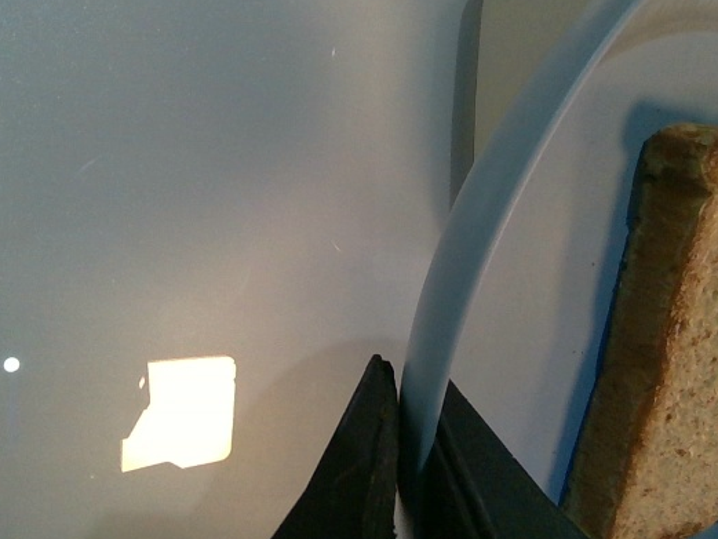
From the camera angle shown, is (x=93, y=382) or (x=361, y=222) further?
(x=361, y=222)

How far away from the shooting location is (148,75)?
11.41 inches

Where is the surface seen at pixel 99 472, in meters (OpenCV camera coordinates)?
(-0.138, 0.108, 0.291)

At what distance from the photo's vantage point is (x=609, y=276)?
0.14 metres

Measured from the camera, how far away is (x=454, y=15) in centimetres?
40.6

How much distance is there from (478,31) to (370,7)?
101mm

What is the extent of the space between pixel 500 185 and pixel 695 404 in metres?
0.10

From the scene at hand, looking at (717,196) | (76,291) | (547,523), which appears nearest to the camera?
(547,523)

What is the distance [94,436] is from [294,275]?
0.14m

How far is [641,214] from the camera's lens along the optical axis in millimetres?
134

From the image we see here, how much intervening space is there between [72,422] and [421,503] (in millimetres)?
258

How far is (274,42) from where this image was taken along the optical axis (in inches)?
13.02

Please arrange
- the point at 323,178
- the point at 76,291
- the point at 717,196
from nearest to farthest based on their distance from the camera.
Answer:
the point at 717,196, the point at 76,291, the point at 323,178

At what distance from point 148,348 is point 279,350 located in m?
0.08

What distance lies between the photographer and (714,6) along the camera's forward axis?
0.13m

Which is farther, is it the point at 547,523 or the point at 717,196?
the point at 717,196

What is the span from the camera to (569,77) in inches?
3.16

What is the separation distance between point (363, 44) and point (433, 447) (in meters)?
0.34

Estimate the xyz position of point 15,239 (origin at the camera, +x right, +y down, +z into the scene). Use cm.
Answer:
(-16.6, -1.5, 26.1)

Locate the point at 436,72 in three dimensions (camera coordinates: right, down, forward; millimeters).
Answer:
(57, -144, 400)

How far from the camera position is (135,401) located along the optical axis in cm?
30.0

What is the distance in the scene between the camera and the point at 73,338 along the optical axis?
0.918 feet

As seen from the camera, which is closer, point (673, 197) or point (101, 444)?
point (673, 197)
